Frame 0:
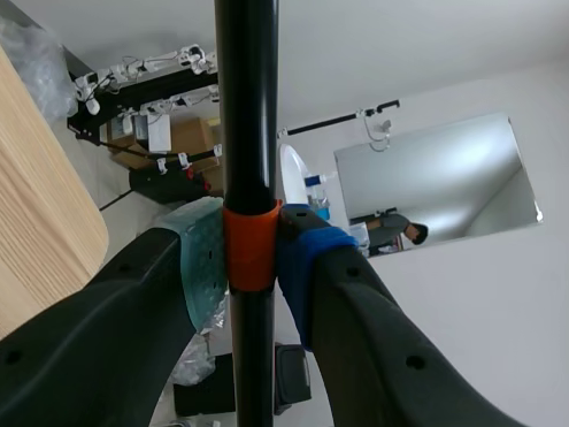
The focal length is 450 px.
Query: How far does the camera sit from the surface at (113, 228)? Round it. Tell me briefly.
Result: The surface at (113, 228) sits about 1.9 m away.
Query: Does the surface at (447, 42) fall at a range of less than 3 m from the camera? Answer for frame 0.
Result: yes
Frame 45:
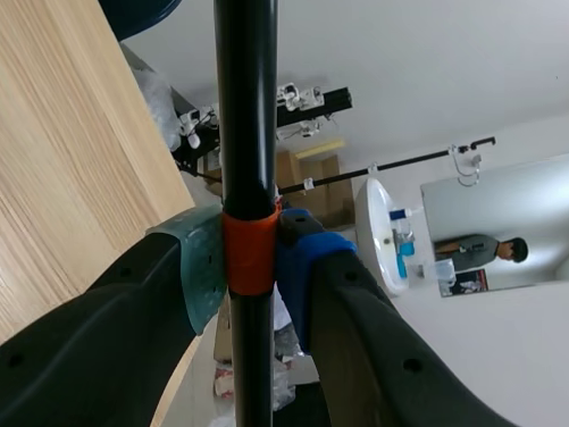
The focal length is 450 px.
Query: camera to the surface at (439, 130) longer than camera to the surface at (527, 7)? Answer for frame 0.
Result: yes
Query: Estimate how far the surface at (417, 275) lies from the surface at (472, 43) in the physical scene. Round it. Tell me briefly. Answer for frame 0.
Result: Close to 1.1 m.
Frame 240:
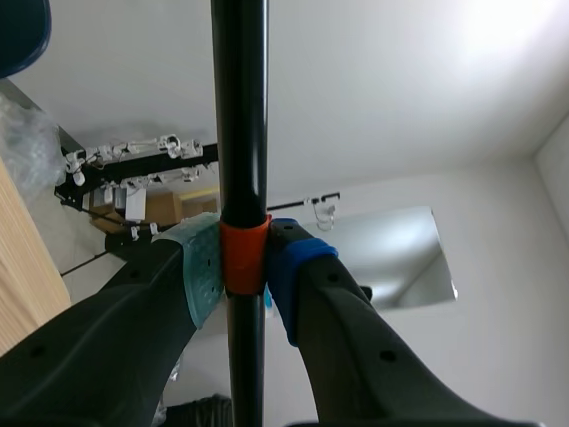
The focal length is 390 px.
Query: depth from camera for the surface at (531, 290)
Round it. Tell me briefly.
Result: About 2.1 m from the camera.
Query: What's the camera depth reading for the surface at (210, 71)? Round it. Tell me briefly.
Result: 1.5 m from the camera.
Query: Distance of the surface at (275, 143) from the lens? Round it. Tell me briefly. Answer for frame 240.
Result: The depth is 2.0 m.
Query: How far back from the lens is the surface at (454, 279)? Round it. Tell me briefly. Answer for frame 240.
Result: The surface at (454, 279) sits about 2.2 m away.
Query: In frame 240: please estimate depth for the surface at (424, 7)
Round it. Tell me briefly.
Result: I'd estimate 1.3 m.
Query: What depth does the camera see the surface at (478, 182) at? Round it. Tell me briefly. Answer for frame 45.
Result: The camera is 2.3 m from the surface at (478, 182).
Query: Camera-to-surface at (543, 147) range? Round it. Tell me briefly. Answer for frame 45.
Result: The depth is 2.1 m.
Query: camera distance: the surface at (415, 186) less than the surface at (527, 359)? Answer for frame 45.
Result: no
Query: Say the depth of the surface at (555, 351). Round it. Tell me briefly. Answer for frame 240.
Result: The depth is 2.0 m.
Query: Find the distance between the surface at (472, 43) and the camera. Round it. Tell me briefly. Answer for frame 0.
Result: It's roughly 1.9 m from the lens.
